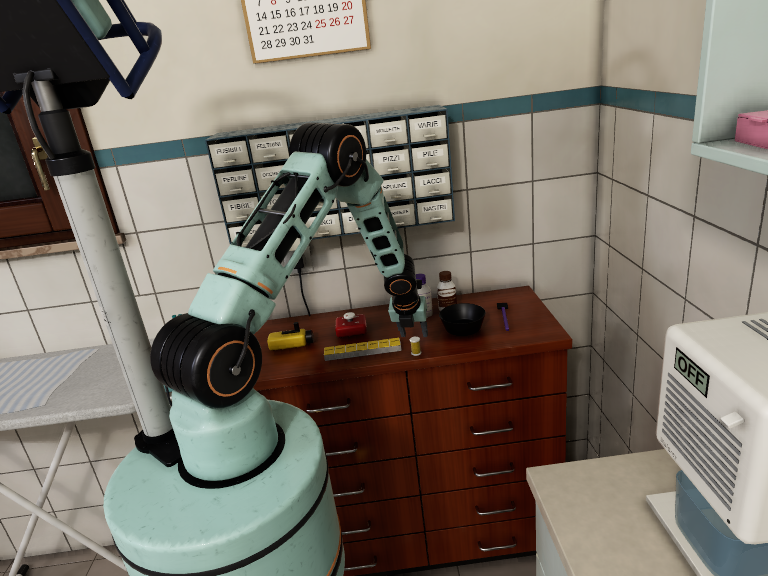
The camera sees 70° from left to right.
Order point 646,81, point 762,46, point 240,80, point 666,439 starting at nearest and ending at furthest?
1. point 762,46
2. point 666,439
3. point 646,81
4. point 240,80

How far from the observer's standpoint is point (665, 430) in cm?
82.6

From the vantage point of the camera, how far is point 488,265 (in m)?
1.748

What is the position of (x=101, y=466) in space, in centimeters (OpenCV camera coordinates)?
(-101.0, 63.8, 195.3)

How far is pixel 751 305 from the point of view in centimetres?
104.8

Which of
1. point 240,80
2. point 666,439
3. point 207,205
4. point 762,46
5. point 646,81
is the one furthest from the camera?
point 207,205

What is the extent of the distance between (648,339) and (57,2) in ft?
4.774

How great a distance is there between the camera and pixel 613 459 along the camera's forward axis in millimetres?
1023

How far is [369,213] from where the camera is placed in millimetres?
1071

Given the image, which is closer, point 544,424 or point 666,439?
point 666,439

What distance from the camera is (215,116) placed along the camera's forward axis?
1.524 metres

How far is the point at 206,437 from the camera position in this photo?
0.792 m

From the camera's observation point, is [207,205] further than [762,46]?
Yes

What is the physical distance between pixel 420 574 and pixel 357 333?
0.881 m

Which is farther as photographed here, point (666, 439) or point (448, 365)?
point (448, 365)

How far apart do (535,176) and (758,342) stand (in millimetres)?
1015

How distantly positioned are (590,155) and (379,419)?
99.4cm

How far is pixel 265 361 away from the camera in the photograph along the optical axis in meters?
1.520

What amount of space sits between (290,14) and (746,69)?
43.17 inches

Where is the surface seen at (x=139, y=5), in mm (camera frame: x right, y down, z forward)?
(-630, -728, 1408)

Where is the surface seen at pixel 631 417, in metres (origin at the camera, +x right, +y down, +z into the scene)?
(0.745, 0.390, 1.645)

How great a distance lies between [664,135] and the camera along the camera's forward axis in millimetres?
1268

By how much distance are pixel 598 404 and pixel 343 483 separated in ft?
3.037
